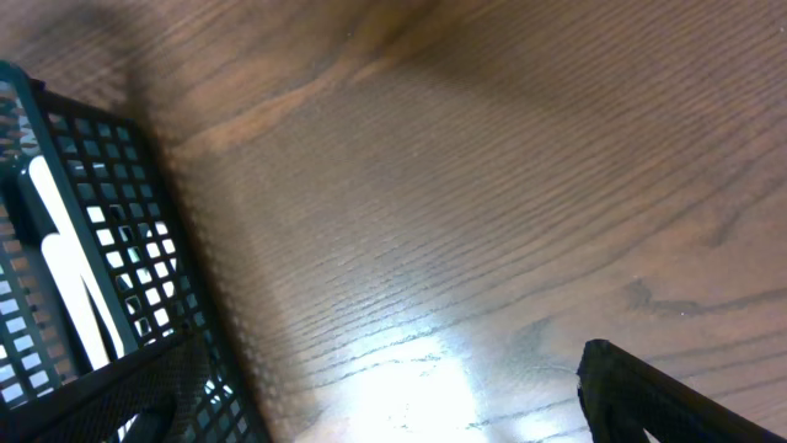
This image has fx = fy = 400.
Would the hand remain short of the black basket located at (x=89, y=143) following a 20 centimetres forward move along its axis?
no
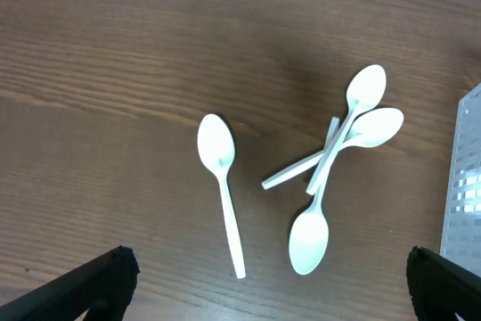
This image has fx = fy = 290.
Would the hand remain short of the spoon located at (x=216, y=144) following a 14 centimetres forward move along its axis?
yes
